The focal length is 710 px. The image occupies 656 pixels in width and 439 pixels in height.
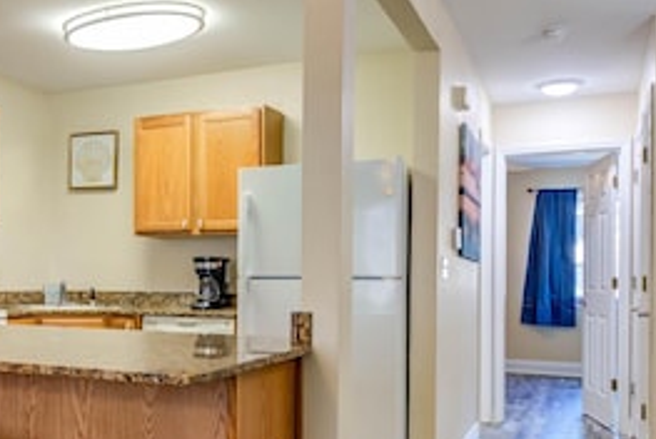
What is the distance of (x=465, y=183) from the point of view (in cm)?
420

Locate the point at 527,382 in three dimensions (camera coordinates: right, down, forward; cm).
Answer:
(212, 182, 804)

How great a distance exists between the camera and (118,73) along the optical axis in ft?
15.9

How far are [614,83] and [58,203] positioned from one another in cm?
405

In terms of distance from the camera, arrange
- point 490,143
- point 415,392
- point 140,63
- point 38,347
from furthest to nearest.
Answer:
point 490,143, point 140,63, point 415,392, point 38,347

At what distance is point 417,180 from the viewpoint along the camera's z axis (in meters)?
3.75

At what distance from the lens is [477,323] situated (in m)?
5.25

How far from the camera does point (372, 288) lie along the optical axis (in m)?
3.64

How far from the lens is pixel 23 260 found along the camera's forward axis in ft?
16.2

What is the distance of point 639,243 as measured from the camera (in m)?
4.61

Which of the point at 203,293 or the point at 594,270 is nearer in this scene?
the point at 203,293

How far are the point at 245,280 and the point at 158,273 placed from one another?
1.51m

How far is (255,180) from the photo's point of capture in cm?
373

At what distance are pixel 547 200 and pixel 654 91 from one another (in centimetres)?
475

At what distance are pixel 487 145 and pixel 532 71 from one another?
0.85 m

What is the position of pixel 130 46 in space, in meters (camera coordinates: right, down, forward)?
(-1.02, -0.87, 3.62)

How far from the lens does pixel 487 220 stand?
566 centimetres

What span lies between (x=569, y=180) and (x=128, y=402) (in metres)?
7.66

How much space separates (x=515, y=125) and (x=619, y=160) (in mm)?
786

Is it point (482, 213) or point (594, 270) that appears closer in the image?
point (482, 213)

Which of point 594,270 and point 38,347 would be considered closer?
point 38,347

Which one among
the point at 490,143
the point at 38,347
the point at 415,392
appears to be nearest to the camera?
the point at 38,347

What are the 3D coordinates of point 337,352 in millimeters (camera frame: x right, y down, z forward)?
(20, 399, 2096)
